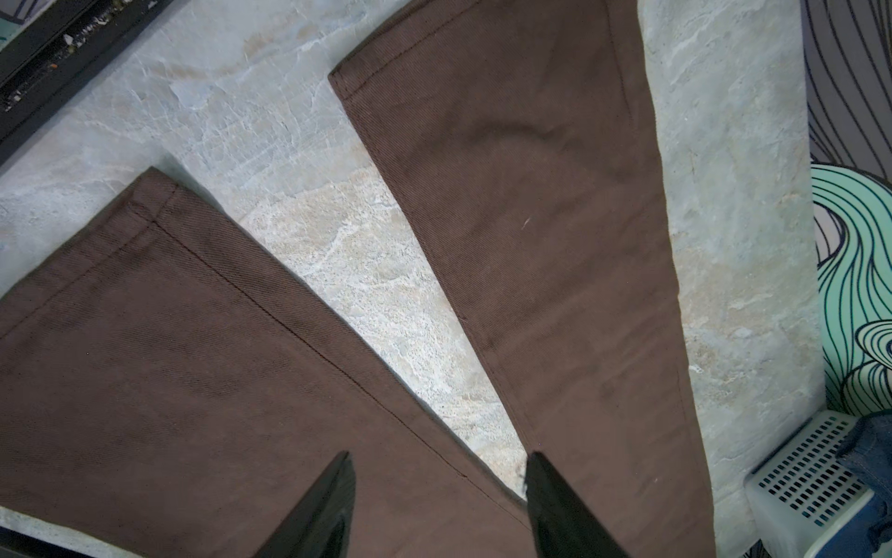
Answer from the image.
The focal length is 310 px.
Which way is the brown cloth at (494, 96) from the fingertips, left or right, and how far?

4.1 cm right

How far should the end effector advance along its axis to be level with the brown cloth at (494, 96)?

roughly 18.7 cm

